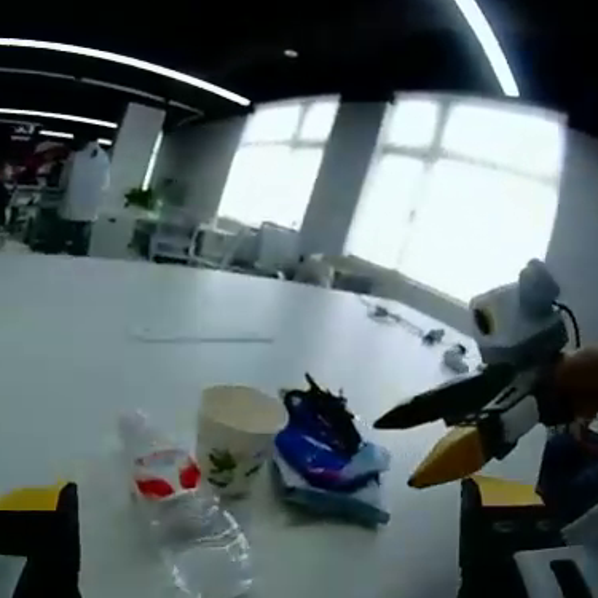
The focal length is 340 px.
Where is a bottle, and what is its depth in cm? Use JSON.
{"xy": [200, 539], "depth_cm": 17.7}
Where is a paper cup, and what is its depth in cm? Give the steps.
Location: (243, 418)
Edges: (198, 438), (273, 443)
Span in the image = √((273 - 198)² + (443 - 438)²) = 75 px
True span ≈ 5.9 cm
Distance = focal length × true span / span in the image = 340 × 5.9 / 75 = 26.7 cm
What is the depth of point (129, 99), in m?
4.13
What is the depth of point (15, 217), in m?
2.11
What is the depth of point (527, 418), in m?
0.16
